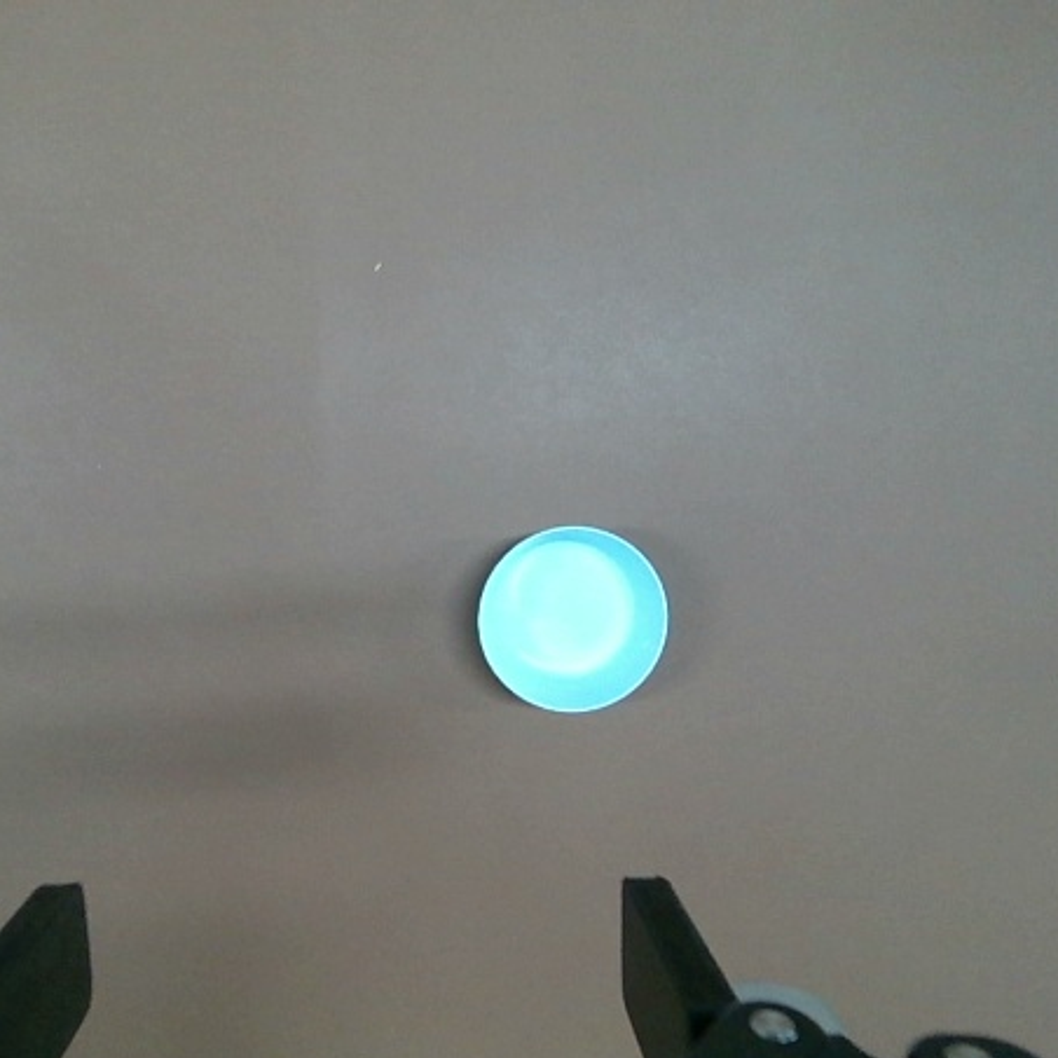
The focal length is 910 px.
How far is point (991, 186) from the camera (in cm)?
57.5
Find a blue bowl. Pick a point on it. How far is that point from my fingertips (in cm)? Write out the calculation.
Where the fingertips would meet: at (356, 895), depth ~ 16.4 cm
Blue bowl: at (574, 614), depth ~ 61.2 cm
Forward = object depth - fingertip depth = 61.2 - 16.4 = 44.8 cm
Right of the fingertips ~ 11.8 cm
Down from the fingertips ~ -2.7 cm
Total distance = sqrt(forward**2 + right**2 + down**2) = sqrt(44.8**2 + 11.8**2 + (-2.7)**2) = 46.4 cm
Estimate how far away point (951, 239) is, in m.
0.580
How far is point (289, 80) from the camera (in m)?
0.582
